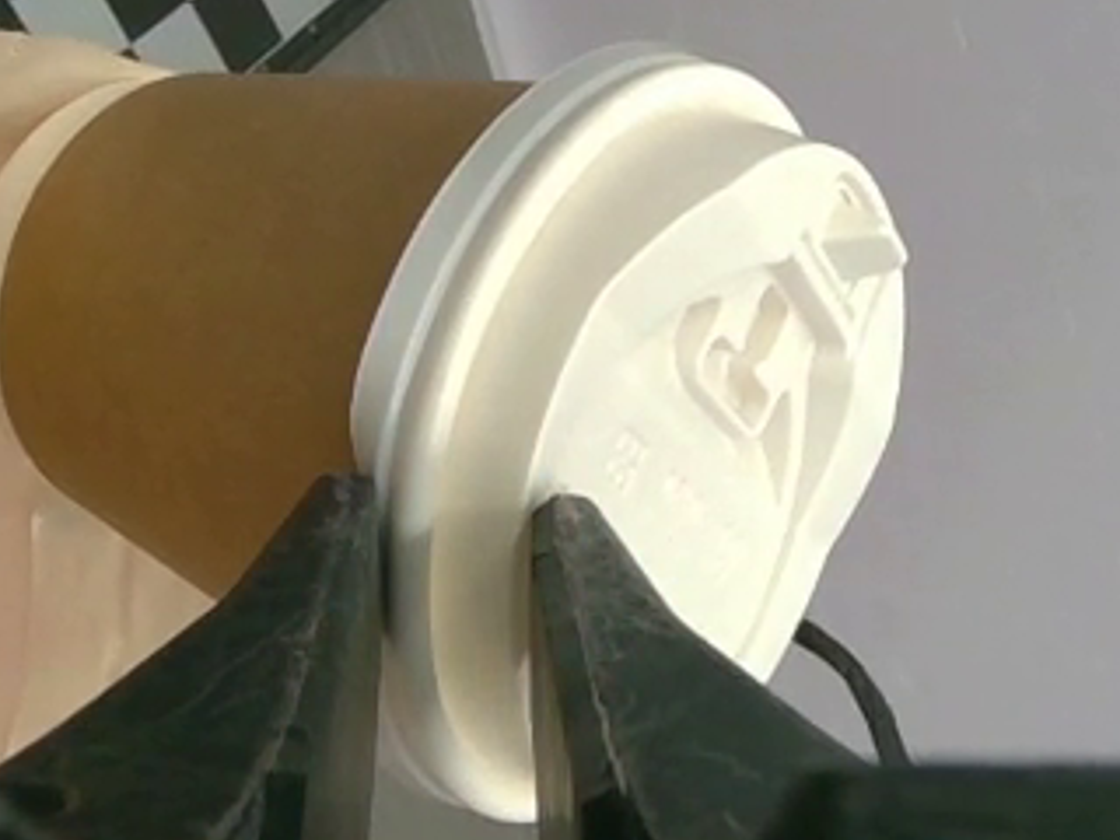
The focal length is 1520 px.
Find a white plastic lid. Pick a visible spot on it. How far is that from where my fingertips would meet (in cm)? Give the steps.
Where the fingertips would meet: pixel (454, 507), depth ~ 14.9 cm
White plastic lid: pixel (631, 348), depth ~ 14.7 cm
Forward = object depth - fingertip depth = 14.7 - 14.9 = -0.2 cm
Right of the fingertips ~ 1.7 cm
Down from the fingertips ~ -1.6 cm
Distance = sqrt(forward**2 + right**2 + down**2) = sqrt((-0.2)**2 + 1.7**2 + (-1.6)**2) = 2.3 cm
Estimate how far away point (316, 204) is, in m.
0.162
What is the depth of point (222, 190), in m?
0.174
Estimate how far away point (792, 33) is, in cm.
68.7
